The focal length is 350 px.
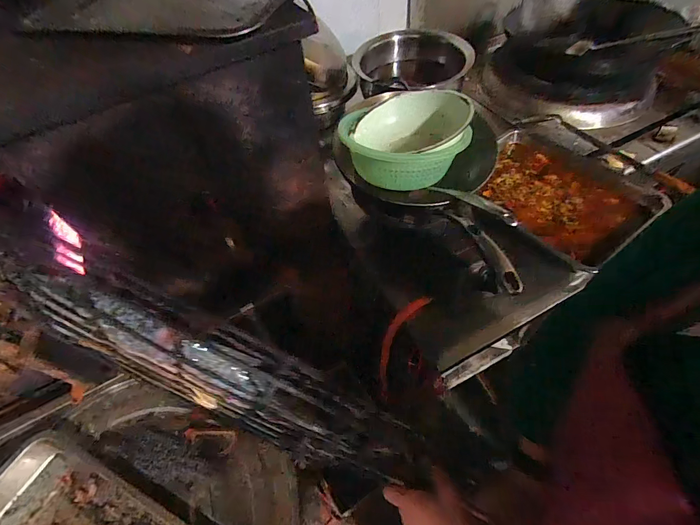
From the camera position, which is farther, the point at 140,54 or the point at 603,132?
the point at 603,132

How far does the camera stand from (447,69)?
1.09 metres

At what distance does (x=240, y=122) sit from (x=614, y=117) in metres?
1.08

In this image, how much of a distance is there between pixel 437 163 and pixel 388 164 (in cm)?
8.9

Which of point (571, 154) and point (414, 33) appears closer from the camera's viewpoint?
point (571, 154)

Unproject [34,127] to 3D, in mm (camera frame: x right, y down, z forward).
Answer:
(-405, -173, 449)

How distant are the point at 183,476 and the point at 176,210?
43.7 centimetres

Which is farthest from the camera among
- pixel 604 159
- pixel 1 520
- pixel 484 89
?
pixel 484 89

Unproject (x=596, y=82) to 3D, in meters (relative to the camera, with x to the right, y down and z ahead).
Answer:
(0.714, -0.521, 1.012)

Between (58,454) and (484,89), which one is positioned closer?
(58,454)

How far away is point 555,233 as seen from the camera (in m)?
0.74

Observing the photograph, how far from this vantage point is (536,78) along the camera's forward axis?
108.2cm

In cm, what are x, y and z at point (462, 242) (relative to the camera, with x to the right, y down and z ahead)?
(20.3, -3.6, 63.1)

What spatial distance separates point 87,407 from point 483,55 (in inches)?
64.60

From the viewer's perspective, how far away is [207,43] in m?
0.44

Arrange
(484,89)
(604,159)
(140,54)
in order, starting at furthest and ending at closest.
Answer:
1. (484,89)
2. (604,159)
3. (140,54)

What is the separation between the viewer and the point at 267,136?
0.57 m

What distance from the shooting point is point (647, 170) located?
0.85 meters

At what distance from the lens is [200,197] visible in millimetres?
601

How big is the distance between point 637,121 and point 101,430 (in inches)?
60.20

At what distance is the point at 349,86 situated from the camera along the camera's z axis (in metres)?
0.96

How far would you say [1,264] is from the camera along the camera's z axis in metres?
0.47

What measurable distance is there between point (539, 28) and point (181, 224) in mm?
1437
